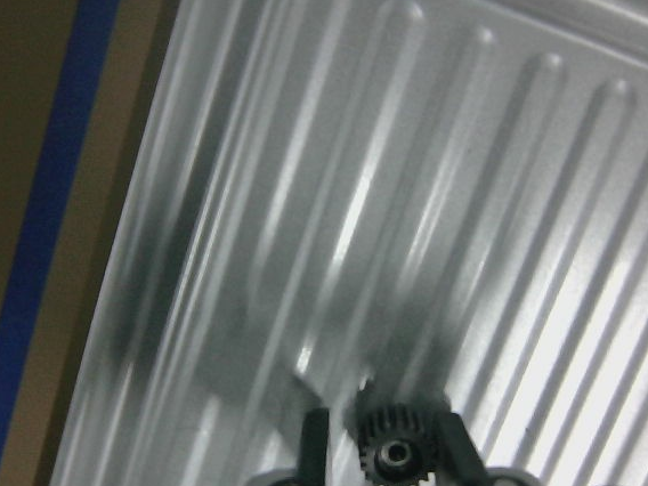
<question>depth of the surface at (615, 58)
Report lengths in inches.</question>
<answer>~5.4 in.</answer>
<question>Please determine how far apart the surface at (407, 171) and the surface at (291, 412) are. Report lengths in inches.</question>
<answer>~3.0 in.</answer>
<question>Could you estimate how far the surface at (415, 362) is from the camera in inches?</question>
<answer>~5.9 in.</answer>
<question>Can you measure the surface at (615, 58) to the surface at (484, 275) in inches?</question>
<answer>~2.6 in.</answer>
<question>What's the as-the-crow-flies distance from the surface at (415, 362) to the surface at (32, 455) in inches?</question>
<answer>~4.5 in.</answer>
